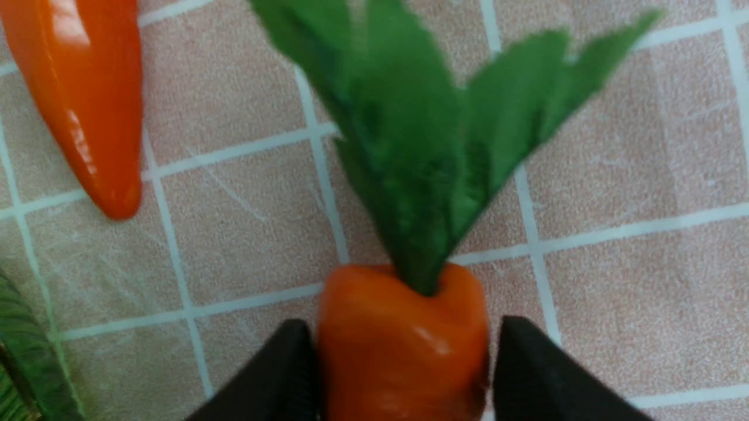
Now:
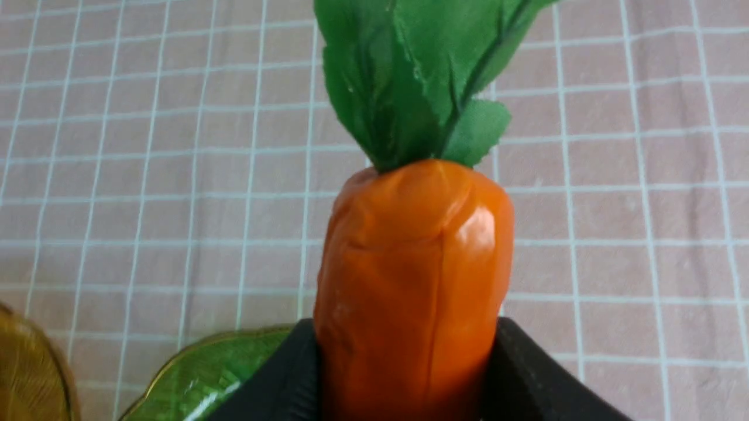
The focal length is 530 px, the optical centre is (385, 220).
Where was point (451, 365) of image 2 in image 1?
moved
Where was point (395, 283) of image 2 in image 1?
moved
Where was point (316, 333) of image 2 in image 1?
on the gripper
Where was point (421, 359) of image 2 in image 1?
moved
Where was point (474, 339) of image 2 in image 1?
moved
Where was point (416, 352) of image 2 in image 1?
moved
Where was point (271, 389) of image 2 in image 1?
on the gripper
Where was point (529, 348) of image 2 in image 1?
on the gripper
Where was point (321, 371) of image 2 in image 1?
on the gripper
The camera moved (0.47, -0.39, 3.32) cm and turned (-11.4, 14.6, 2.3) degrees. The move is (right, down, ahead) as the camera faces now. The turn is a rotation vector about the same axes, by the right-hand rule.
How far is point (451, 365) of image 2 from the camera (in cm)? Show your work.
In image 1: it moved, so can't triangulate
Estimated depth ≈ 9.2 cm
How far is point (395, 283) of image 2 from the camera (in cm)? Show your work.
In image 1: it moved, so can't triangulate
Estimated depth ≈ 8.7 cm
